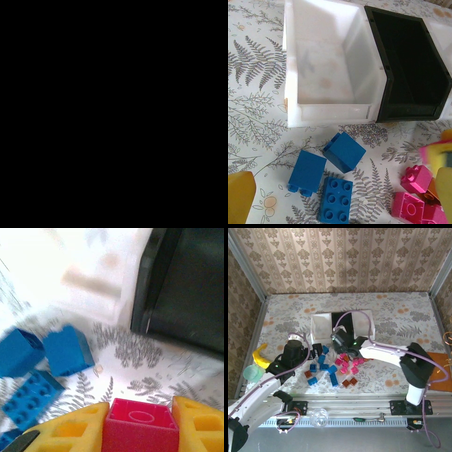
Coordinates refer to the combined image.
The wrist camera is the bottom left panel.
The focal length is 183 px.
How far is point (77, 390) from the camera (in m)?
0.19
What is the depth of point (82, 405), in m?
0.18
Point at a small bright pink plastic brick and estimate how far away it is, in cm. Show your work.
Location: (139, 431)
Endpoints: (103, 424), (176, 424)
Apparent size = 176 - 103 = 73 px
Physical size ≈ 2.9 cm
Depth = focal length * physical size / apparent size = 183 * 2.9 / 73 = 7.3 cm
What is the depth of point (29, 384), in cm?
17.1
